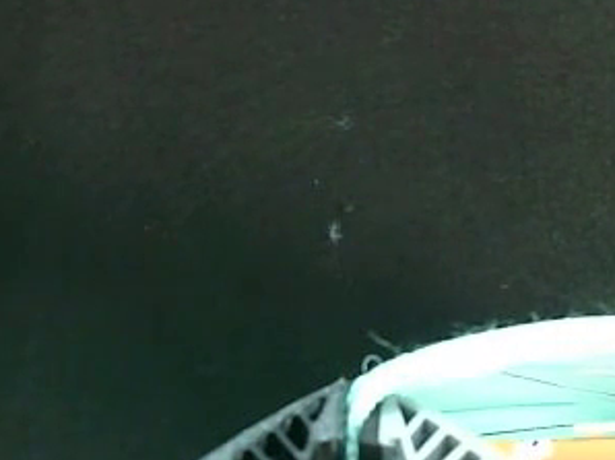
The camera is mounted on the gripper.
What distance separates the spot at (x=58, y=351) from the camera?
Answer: From the viewpoint of this photo, the spot at (x=58, y=351) is 32 centimeters away.
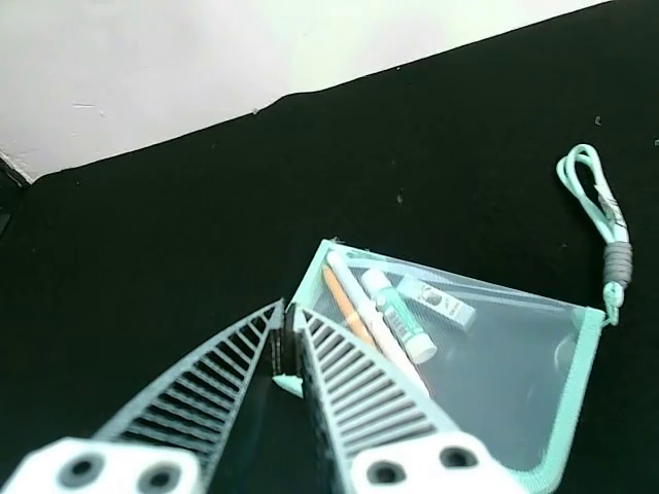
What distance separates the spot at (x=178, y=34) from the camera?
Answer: From the viewpoint of this photo, the spot at (x=178, y=34) is 47 centimeters away.
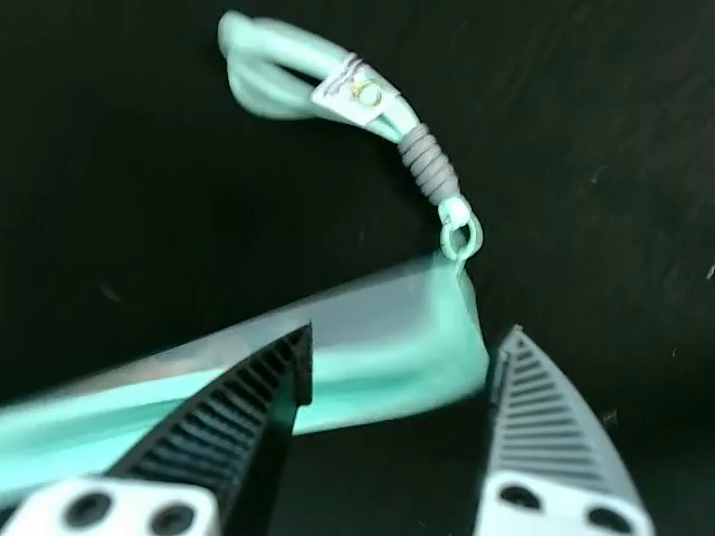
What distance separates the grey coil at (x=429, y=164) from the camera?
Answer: From the viewpoint of this photo, the grey coil at (x=429, y=164) is 22 centimeters away.
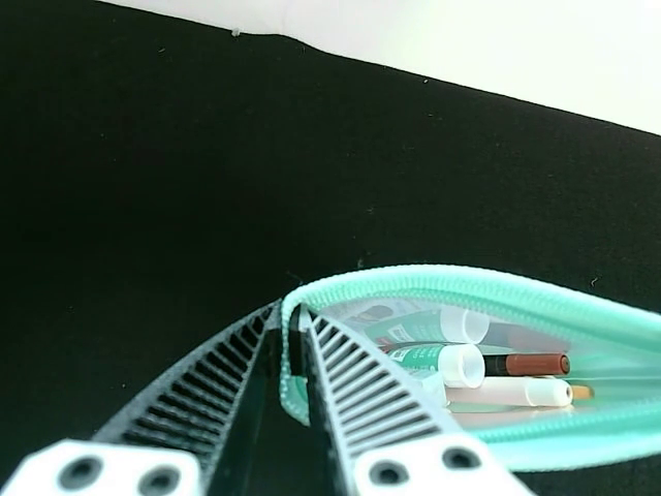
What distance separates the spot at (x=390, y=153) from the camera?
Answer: From the viewpoint of this photo, the spot at (x=390, y=153) is 27 centimeters away.
